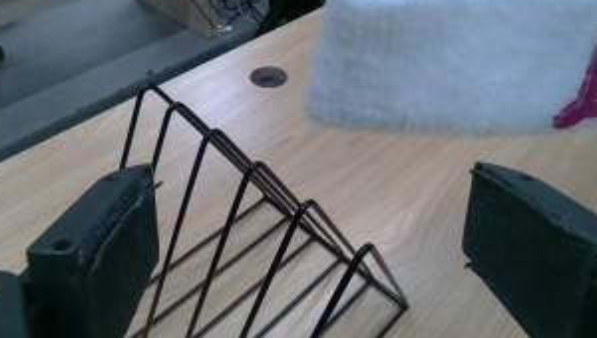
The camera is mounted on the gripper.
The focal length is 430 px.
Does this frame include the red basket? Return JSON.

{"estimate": false}

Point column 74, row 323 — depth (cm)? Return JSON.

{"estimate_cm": 6.4}

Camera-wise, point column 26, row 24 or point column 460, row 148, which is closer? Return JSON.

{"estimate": "point column 460, row 148"}

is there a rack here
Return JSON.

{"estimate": true}

